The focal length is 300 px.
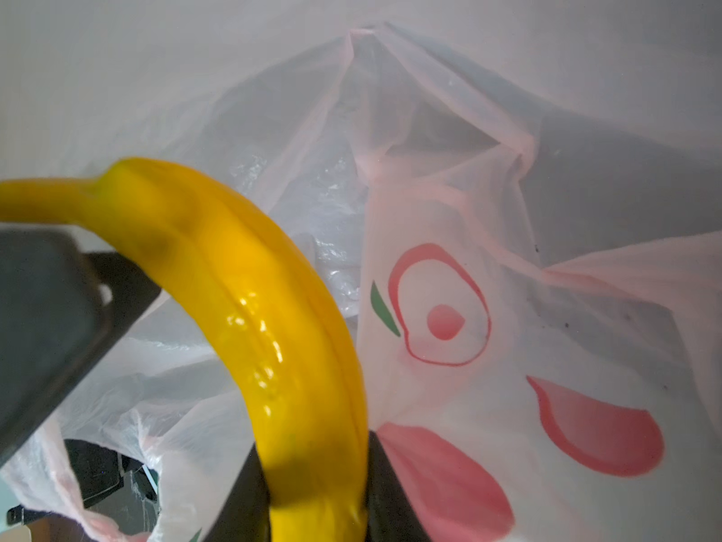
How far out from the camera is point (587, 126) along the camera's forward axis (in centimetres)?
24.7

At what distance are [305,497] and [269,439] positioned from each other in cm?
1.5

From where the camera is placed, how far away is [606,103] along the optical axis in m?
0.245

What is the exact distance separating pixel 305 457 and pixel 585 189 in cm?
26.4

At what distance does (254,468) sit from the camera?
2.85 inches

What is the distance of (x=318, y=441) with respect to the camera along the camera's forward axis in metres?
0.069

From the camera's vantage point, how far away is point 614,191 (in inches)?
9.37

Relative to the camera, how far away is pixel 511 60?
26.9 cm

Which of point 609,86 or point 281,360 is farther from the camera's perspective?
point 609,86

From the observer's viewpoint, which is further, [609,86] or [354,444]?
[609,86]

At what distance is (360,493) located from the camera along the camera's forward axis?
2.84 inches

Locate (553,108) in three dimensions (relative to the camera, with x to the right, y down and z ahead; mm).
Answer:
(145, -117, 256)

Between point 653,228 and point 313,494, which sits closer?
point 313,494

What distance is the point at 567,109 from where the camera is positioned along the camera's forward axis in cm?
25.3

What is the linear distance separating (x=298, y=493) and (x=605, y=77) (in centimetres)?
31.6

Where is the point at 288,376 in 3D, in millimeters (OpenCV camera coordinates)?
(-17, 23, 68)

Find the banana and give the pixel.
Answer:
(262, 301)

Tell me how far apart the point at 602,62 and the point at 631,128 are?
5.2 cm
